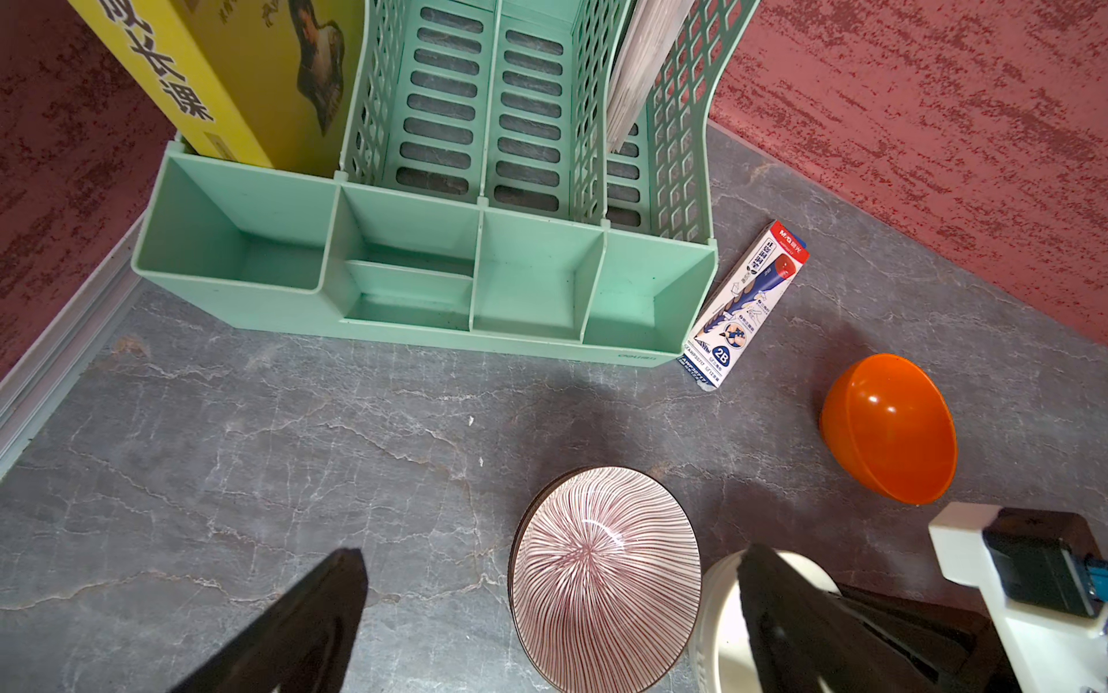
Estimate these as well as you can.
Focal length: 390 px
In reality, the glossy orange bowl is 119 mm wide.
The glossy orange bowl appears at a camera distance of 354 mm.
